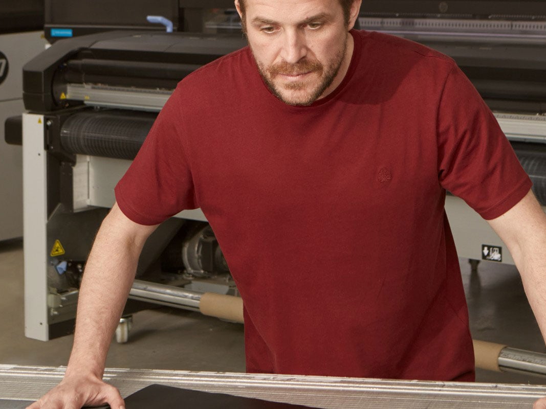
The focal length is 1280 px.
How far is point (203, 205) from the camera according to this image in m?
1.73

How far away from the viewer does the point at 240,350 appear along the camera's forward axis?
416 centimetres

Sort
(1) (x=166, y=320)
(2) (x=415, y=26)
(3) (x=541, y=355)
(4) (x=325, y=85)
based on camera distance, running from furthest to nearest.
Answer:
1. (1) (x=166, y=320)
2. (2) (x=415, y=26)
3. (3) (x=541, y=355)
4. (4) (x=325, y=85)

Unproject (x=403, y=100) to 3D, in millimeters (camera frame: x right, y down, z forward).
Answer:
(165, -130, 1611)

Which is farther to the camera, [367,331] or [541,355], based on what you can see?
[541,355]

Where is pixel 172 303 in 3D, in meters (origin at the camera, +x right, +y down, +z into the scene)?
(-0.32, 0.31, 4.09)

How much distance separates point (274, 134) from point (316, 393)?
1.09 ft

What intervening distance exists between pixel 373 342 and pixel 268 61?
445 millimetres

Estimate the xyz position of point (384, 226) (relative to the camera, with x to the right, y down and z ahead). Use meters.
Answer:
(0.14, 0.03, 1.65)

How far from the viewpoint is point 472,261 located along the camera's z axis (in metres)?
5.37

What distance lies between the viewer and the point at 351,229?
1655mm

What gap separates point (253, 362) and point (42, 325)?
7.75ft

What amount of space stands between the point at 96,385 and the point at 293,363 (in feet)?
1.18

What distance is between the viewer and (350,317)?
1721 mm

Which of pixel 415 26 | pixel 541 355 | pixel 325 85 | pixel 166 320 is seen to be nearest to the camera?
pixel 325 85

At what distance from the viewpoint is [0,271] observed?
5.34 meters

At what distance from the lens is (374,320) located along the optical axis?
5.63ft

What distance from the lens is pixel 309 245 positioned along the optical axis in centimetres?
168

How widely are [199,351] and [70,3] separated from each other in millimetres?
1260

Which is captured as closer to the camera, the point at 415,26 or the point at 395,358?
the point at 395,358

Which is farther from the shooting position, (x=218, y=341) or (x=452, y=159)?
(x=218, y=341)

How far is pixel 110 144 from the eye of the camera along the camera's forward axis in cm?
377

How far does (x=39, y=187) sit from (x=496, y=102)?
5.14 ft
